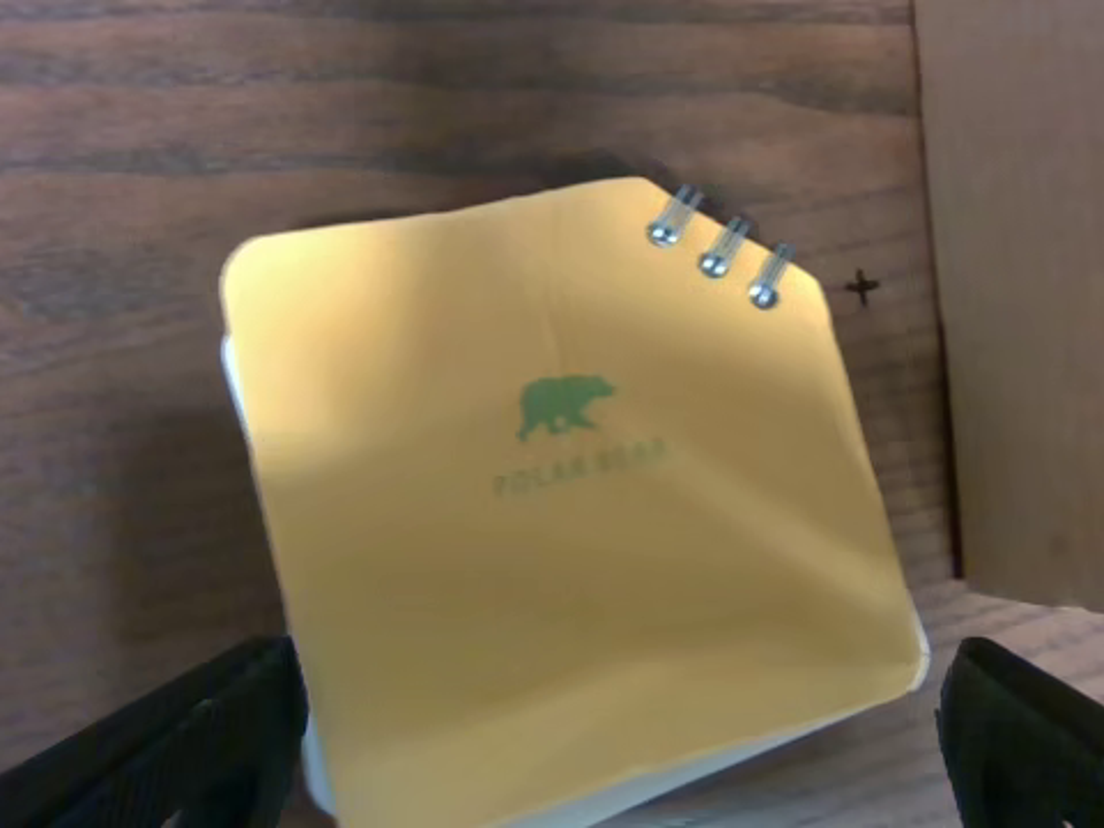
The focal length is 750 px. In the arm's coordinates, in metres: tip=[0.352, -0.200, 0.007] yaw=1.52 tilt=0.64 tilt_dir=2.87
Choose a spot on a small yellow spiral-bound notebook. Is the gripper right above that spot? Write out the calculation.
Small yellow spiral-bound notebook: at (599, 601)
Spot straight below the gripper: (599, 667)
Gap right in the picture ≈ 0.001 m
Gap up in the picture ≈ 0.009 m
Picture right, in the arm's axes = (cos(yaw), sin(yaw)) = (cos(1.52), sin(1.52)) = (0.051, 0.999)
Picture up, in the arm's axes = (-sin(yaw), cos(yaw)) = (-0.999, 0.051)
Move = gap right × picture right + gap up × picture up = 0.001 × (0.051, 0.999) + 0.009 × (-0.999, 0.051) = (-0.009, 0.001) m
New position = tip + move = (0.352, -0.200) + (-0.009, 0.001) = (0.343, -0.199) m
Length of the move = √((-0.009)² + 0.001²) = 0.009 m
Lined up (within 0.02 m)? 0.009 < 0.02, so yes
